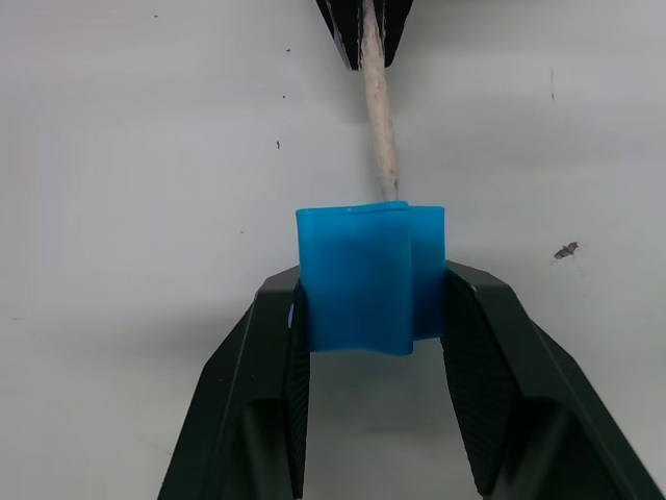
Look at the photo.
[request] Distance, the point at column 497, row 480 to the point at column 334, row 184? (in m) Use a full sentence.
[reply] The actual distance between the point at column 497, row 480 and the point at column 334, row 184 is close to 0.079 meters.
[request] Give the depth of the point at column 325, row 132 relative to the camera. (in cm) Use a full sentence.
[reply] The z-distance from the camera to the point at column 325, row 132 is 11.9 centimeters.
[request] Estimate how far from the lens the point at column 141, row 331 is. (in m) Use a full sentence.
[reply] In this image, the depth of the point at column 141, row 331 is roughly 0.105 meters.
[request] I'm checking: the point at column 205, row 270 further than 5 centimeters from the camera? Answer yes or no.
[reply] yes
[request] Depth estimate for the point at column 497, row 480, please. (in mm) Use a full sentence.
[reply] Seen from the camera, the point at column 497, row 480 lies at a depth of 65 millimeters.
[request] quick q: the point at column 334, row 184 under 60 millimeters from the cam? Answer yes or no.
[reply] no
